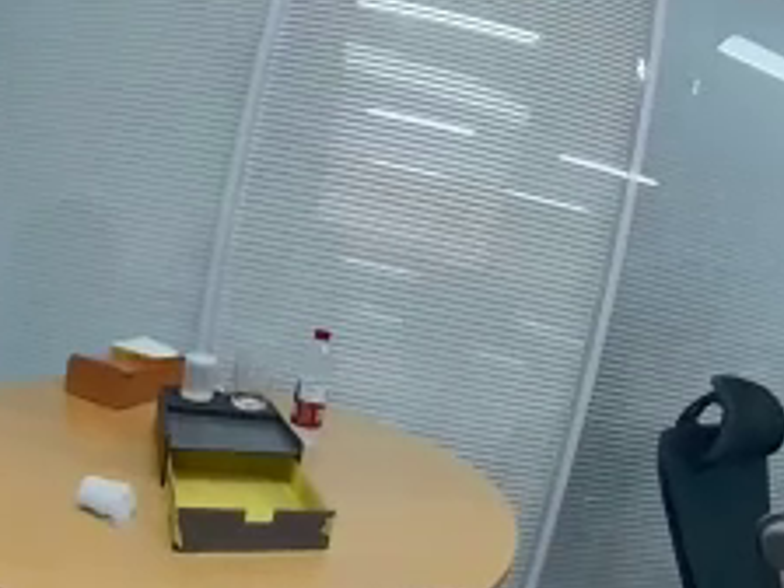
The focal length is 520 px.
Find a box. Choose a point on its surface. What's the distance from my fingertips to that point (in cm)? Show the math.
Where the fingertips would meet: at (446, 564), depth ≈ 11.0 cm
Box: at (243, 495), depth ≈ 71.4 cm
Forward = object depth − fingertip depth = 71.4 − 11.0 = 60.4 cm
Right of the fingertips ≈ -24.6 cm
Down from the fingertips ≈ 19.4 cm
Distance = √(forward² + right² + down²) = √(60.4² + (-24.6)² + 19.4²) = 68.0 cm
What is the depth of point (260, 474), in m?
0.773
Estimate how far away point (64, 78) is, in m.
1.352
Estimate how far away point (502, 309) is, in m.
1.450
